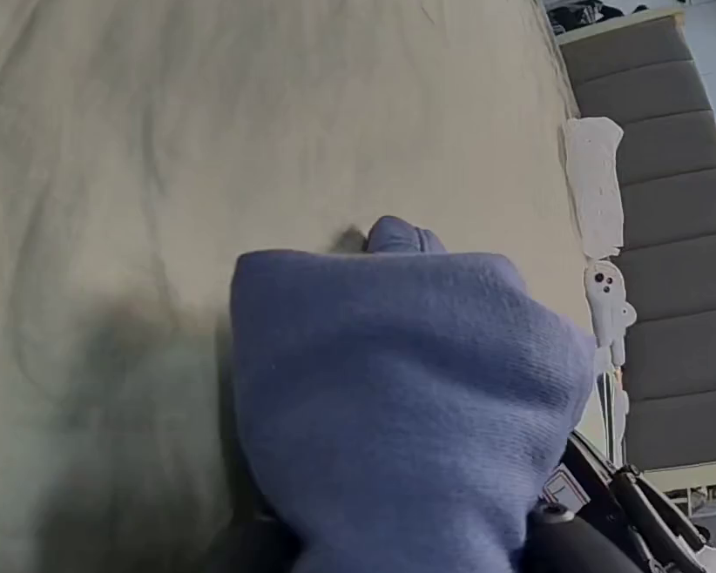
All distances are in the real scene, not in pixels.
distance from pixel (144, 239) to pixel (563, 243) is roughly 53.6 cm
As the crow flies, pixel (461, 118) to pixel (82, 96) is 23.5 cm.
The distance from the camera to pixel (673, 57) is 99.0 cm.
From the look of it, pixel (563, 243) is 54.5 cm from the camera.
